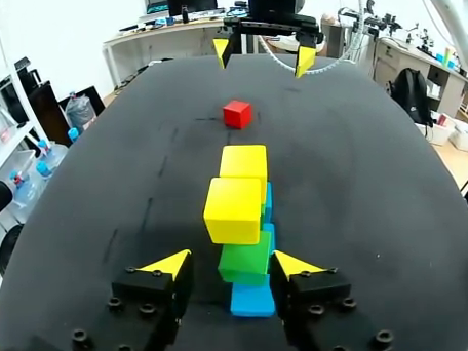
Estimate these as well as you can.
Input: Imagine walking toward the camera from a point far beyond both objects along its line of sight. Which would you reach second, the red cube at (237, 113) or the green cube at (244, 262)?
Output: the green cube
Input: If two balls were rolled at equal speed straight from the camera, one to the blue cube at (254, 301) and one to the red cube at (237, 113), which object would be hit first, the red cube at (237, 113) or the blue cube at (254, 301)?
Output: the blue cube
